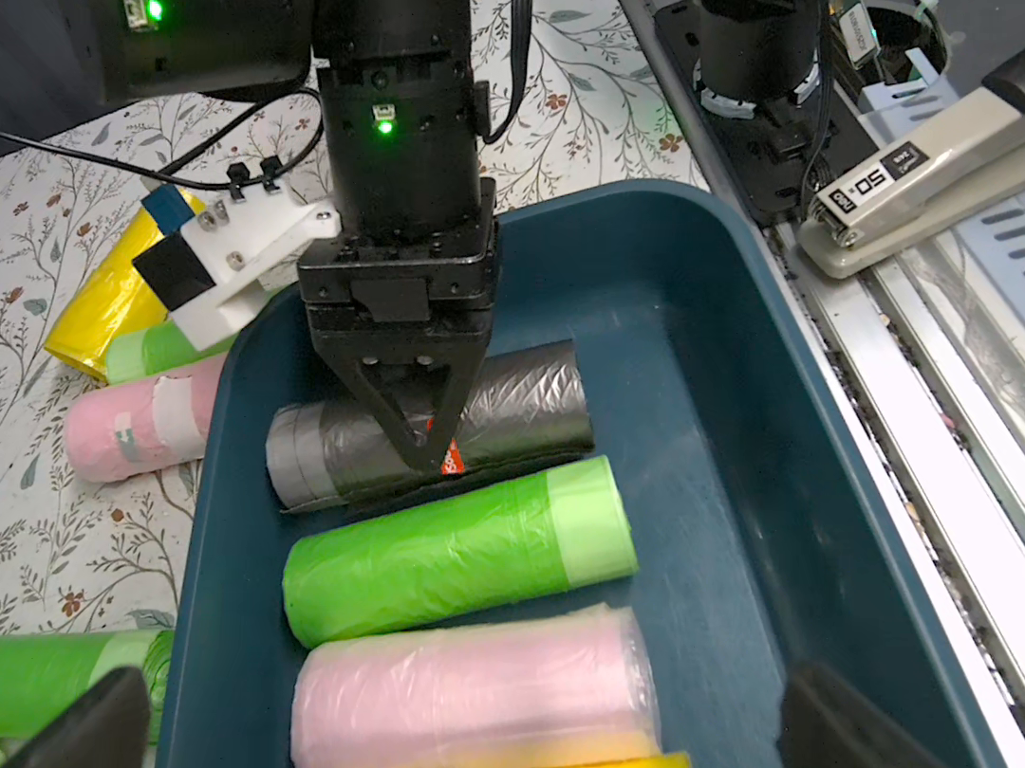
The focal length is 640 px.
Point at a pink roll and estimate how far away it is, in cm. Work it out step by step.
Location: (475, 701)
Edges: (292, 722), (651, 677)
Apparent span = sqrt((651 - 292)**2 + (722 - 677)**2) = 362 px
True span ~ 12.8 cm
Distance = focal length * true span / apparent span = 640 * 12.8 / 362 = 22.6 cm
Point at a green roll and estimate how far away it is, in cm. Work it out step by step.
Location: (526, 539)
Edges: (284, 595), (623, 512)
Apparent span = sqrt((623 - 284)**2 + (595 - 512)**2) = 349 px
True span ~ 14.3 cm
Distance = focal length * true span / apparent span = 640 * 14.3 / 349 = 26.2 cm
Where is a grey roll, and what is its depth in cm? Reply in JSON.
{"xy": [336, 464], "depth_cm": 28.4}
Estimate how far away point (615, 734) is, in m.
0.204
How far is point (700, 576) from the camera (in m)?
0.262
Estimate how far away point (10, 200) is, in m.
0.613
